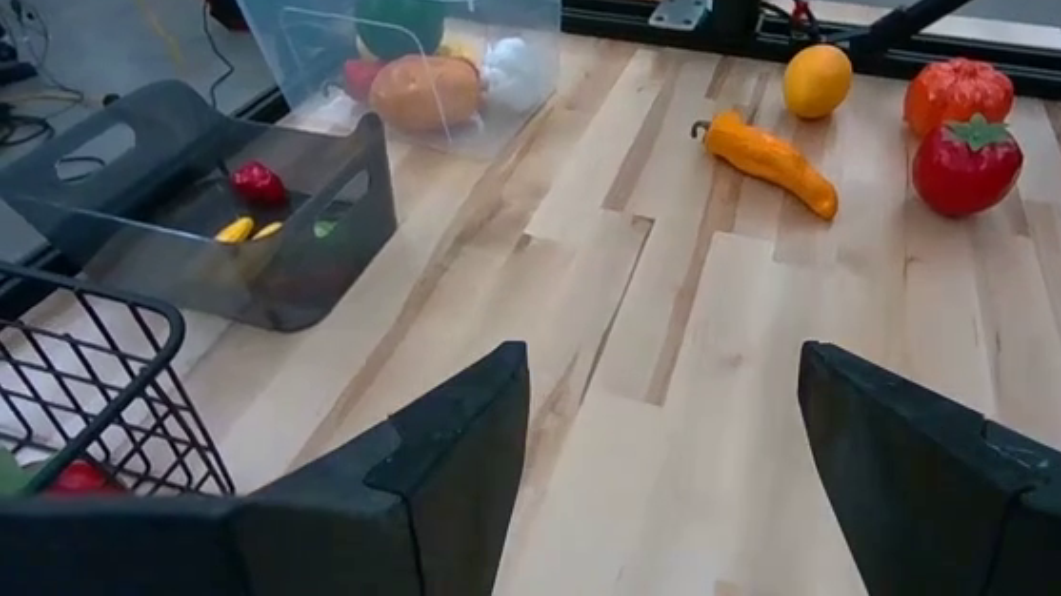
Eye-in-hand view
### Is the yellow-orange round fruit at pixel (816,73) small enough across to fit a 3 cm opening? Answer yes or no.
no

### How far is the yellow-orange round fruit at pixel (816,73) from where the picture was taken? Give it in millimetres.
526 mm

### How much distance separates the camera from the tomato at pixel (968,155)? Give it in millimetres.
421 mm

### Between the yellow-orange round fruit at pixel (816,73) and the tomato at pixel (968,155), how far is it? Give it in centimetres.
15.3 cm

